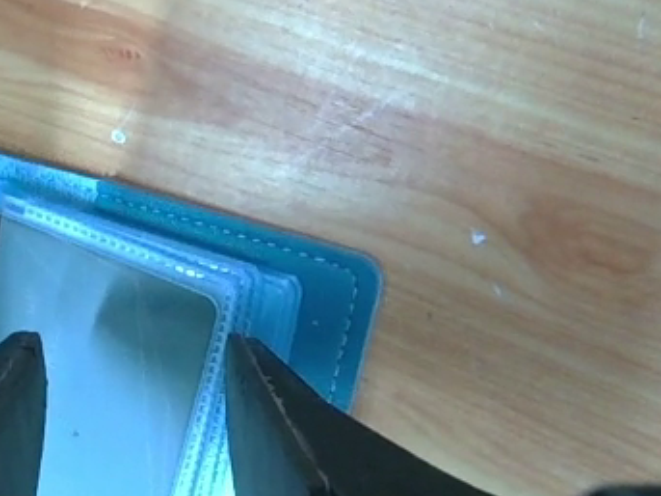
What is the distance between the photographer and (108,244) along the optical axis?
0.499 feet

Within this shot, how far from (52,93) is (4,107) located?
1.3cm

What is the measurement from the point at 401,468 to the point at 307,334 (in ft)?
0.212

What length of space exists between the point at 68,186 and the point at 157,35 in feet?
0.119

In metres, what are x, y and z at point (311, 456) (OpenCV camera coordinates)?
(-0.002, 0.022, 0.091)

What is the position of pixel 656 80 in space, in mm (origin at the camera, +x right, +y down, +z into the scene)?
(44, -23, 127)

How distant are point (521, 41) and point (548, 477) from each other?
0.069 m

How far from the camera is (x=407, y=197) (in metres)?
0.142

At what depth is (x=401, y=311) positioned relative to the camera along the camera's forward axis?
0.147 meters

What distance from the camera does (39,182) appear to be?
0.541 ft

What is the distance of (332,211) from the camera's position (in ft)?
0.481

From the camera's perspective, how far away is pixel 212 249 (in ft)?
0.510

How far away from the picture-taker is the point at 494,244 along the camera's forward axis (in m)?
0.139

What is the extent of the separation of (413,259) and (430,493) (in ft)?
0.218

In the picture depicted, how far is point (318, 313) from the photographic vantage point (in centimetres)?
15.1

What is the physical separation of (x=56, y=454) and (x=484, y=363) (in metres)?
0.086

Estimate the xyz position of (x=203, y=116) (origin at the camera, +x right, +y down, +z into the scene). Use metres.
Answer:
(-0.023, -0.024, 0.151)

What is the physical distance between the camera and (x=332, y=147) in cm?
14.4
